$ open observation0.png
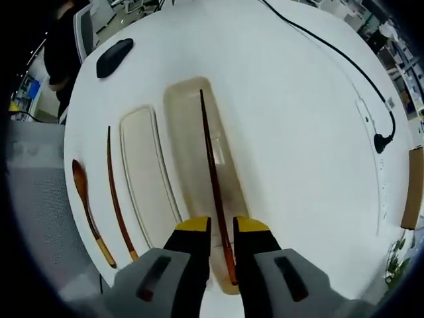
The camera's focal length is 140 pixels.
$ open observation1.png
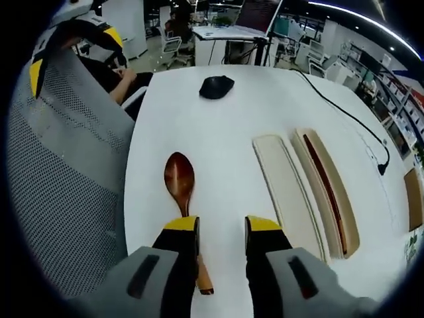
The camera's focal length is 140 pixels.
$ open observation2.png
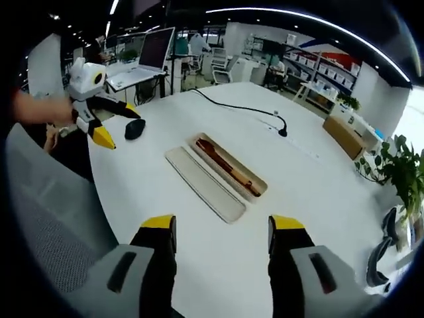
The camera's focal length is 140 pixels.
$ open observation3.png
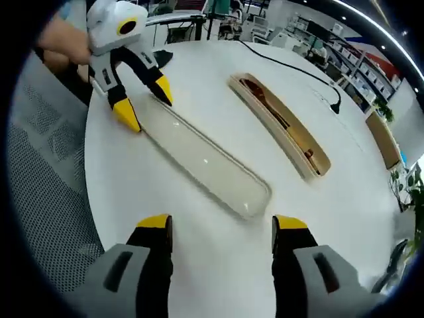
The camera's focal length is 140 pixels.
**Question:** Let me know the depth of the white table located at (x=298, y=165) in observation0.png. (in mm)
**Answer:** 136mm

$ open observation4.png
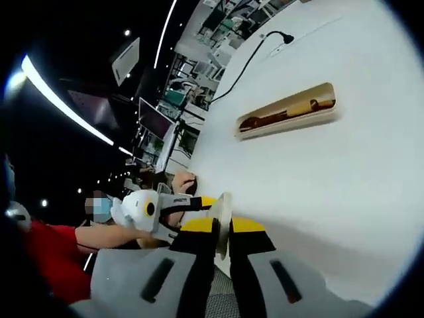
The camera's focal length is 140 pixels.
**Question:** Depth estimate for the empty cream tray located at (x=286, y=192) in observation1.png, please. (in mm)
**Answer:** 174mm

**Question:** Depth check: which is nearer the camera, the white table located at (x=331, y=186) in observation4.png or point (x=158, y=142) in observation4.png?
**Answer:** the white table located at (x=331, y=186) in observation4.png

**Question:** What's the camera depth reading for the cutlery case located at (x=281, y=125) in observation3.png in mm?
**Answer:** 182mm

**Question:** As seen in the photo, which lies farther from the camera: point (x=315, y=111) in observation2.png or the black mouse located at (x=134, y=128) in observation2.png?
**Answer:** point (x=315, y=111) in observation2.png

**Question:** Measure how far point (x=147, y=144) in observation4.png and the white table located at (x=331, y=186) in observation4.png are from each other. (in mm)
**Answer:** 4804mm

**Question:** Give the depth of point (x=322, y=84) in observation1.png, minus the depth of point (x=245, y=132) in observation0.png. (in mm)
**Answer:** 324mm

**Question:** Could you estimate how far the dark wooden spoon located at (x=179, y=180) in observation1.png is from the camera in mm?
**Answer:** 164mm

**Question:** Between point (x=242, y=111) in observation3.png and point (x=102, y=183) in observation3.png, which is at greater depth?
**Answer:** point (x=242, y=111) in observation3.png

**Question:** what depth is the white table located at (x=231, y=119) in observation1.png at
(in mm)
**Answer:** 254mm

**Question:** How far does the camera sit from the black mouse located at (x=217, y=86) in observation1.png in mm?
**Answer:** 283mm

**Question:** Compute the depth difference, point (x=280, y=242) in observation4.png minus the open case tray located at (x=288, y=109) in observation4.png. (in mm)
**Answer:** -60mm

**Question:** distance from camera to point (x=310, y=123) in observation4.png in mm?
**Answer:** 168mm

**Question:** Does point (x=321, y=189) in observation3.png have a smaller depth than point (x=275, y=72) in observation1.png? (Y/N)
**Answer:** Y

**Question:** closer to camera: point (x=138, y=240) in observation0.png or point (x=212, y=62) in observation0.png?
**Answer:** point (x=138, y=240) in observation0.png

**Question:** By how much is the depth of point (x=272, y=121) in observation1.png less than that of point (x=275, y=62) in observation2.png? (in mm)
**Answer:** 3246mm

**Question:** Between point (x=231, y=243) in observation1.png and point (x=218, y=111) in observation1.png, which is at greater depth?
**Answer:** point (x=218, y=111) in observation1.png

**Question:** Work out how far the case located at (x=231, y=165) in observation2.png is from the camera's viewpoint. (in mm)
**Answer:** 333mm

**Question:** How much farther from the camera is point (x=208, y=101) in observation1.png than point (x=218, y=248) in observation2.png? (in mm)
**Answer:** 81mm

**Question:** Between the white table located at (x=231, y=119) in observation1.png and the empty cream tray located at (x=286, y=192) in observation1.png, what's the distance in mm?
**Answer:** 157mm

